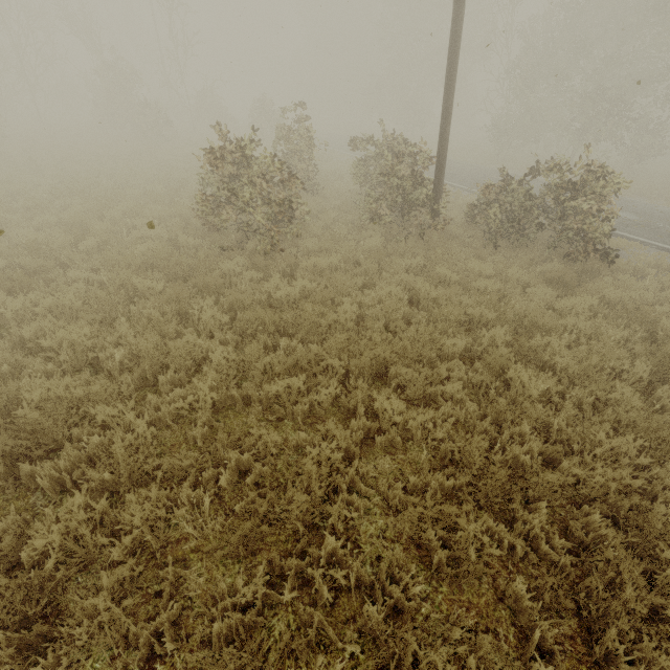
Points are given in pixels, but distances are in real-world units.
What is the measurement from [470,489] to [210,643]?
277cm

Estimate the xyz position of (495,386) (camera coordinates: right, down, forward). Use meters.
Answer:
(2.57, 0.83, 5.36)

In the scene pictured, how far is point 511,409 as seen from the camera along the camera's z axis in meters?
4.58

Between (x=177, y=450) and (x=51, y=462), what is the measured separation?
1.23m

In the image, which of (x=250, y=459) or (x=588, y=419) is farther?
(x=588, y=419)

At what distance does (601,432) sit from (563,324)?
340 cm

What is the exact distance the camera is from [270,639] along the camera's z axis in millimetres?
2807

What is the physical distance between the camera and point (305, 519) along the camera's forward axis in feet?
11.3

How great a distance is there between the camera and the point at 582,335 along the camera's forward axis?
593 centimetres

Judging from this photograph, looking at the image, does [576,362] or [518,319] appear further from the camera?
[518,319]

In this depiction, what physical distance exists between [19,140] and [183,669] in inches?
1151

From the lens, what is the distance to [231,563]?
3.23 m

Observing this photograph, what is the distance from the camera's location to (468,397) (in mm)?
5270

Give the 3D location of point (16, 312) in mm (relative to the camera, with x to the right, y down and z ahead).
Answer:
(-5460, -386, 5738)

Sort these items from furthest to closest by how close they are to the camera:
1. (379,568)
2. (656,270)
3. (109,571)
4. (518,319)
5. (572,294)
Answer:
(656,270), (572,294), (518,319), (379,568), (109,571)

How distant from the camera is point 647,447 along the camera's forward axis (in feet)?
13.4

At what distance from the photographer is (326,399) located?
184 inches

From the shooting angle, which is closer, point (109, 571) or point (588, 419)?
point (109, 571)

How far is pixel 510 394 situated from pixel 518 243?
6.70 meters

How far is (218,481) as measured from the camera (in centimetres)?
391

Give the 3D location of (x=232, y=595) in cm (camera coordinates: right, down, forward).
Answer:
(-92, 236, 303)

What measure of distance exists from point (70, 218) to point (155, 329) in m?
5.92

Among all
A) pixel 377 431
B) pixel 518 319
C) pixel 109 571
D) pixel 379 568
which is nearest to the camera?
pixel 109 571
